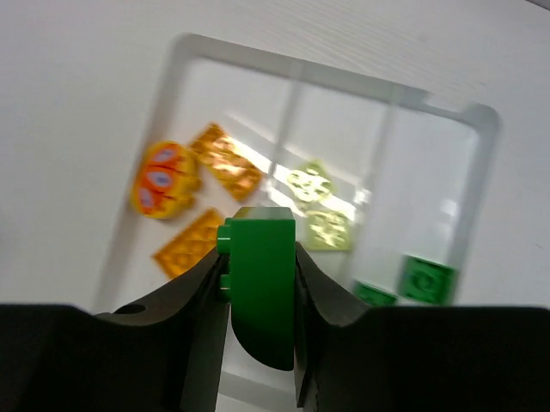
From where this photo was taken, how far away is the tray seen at (284, 65)? -> ~10.8 inches
how far is the spot at pixel (345, 128) from the dark green brick seen at (261, 291) in real life -> ~8.5 inches
Does the spot at pixel (402, 226) lie farther from the camera than the dark green brick seen at (261, 291)? Reply YES or NO. -> YES
